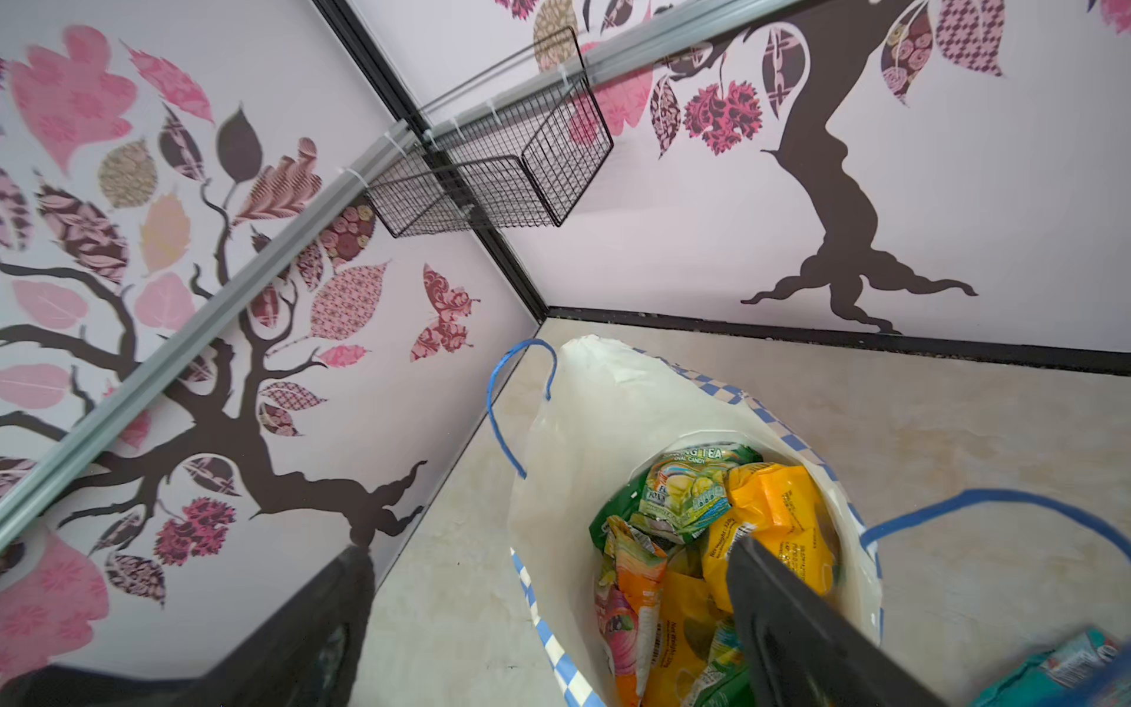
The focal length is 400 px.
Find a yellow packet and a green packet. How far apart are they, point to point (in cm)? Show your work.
Yellow packet: at (775, 511), depth ≈ 36.3 cm
Green packet: at (685, 502), depth ≈ 44.7 cm
Difference in the image plane ≈ 6.0 cm
Depth difference = 44.7 - 36.3 = 8.4 cm
Total distance = √(difference in the image plane² + depth difference²) = √(6.0² + 8.4²) = 10.3 cm
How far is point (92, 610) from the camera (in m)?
0.468
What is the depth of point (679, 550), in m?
0.440
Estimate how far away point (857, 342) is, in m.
0.545
